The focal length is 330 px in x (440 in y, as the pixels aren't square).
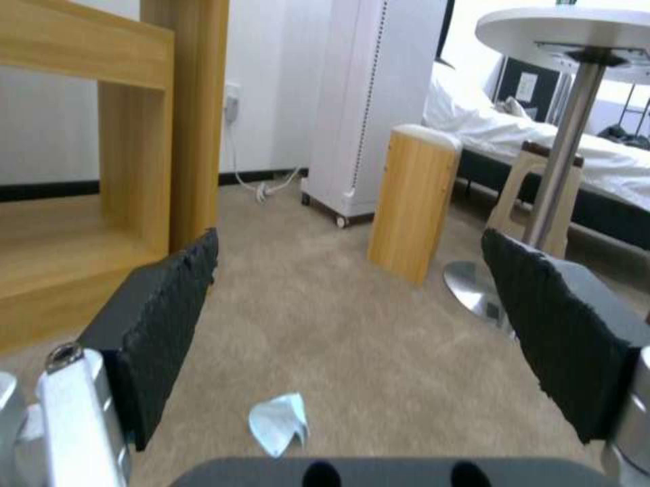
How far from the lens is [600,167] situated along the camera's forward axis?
6.000 ft

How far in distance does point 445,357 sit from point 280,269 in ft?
1.83

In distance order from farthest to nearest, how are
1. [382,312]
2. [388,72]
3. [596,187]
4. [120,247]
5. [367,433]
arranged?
[596,187]
[388,72]
[382,312]
[120,247]
[367,433]

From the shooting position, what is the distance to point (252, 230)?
1325mm

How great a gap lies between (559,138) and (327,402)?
1.04 m

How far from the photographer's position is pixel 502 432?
0.74 m

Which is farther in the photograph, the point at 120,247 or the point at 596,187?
the point at 596,187

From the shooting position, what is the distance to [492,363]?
95.0 cm

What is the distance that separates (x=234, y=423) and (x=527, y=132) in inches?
85.67

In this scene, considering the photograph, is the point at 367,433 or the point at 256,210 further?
the point at 256,210

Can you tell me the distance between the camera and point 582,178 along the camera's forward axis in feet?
6.22

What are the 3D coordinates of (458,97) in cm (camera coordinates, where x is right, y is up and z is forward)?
(94.2, 77.3, 232.2)

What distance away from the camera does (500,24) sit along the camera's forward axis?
1059 millimetres

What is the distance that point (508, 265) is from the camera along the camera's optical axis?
0.372 feet

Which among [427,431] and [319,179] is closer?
[427,431]

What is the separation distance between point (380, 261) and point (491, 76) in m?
4.47

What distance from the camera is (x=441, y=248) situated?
164.9cm

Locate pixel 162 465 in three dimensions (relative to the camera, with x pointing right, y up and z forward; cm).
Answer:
(-26.6, -27.3, 53.2)

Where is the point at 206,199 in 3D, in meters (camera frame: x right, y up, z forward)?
(-0.301, 0.082, 0.827)

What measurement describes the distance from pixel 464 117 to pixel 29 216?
233.6 cm

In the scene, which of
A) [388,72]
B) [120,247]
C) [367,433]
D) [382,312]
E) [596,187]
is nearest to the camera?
[367,433]

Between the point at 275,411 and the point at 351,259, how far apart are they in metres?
0.74

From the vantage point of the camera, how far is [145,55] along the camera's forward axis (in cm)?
66.6
